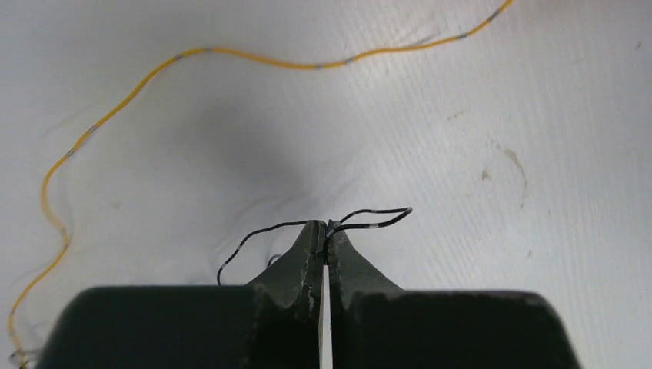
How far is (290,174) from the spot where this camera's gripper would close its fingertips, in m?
0.032

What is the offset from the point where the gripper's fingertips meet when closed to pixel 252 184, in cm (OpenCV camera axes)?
(-3.6, -2.0, 1.0)

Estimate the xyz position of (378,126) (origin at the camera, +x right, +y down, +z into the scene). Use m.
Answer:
(0.022, -0.028, 0.152)

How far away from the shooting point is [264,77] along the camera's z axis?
0.141 m

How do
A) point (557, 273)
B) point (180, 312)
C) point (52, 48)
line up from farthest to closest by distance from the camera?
point (557, 273), point (52, 48), point (180, 312)

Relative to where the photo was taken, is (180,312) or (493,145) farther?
(493,145)

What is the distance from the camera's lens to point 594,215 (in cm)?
17.7

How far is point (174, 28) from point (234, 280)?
12.3 cm

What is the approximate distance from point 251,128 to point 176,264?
0.275 feet

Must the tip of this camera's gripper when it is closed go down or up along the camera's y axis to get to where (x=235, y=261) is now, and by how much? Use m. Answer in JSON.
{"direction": "down", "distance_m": 0.020}

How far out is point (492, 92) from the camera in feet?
0.490

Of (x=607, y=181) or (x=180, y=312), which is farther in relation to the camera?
(x=607, y=181)

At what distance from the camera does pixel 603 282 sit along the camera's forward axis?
0.196 metres

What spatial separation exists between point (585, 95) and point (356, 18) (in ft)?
0.368

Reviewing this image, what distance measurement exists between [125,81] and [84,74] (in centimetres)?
1.6

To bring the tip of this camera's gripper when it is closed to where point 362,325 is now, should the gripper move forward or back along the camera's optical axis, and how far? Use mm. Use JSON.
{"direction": "back", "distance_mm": 117}

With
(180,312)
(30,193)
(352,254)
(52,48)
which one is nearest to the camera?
(180,312)

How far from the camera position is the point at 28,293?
0.175m

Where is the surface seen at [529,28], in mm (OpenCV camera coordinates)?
(85, -68, 140)

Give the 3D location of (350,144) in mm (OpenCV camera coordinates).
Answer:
(9, -20, 154)

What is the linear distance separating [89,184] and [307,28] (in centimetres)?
12.2

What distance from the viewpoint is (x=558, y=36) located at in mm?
142

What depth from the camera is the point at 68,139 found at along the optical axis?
14.5cm

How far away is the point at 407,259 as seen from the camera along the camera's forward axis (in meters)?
0.180

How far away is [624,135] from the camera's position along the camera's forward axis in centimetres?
16.1

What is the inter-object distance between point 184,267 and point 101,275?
0.144 ft
